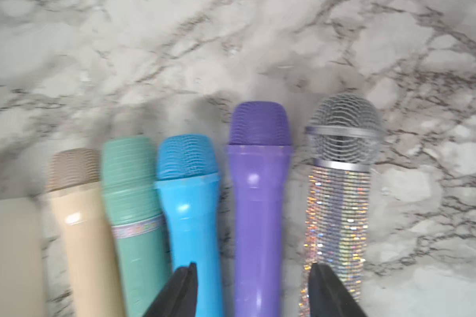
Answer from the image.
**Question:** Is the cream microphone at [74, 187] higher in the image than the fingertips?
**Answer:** Yes.

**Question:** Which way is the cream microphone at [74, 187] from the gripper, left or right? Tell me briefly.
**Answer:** left

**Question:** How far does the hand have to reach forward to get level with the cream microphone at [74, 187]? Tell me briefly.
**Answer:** 101 mm along the approach axis.

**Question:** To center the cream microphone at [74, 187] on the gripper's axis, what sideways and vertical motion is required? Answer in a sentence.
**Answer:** Move 134 mm left and 39 mm down.

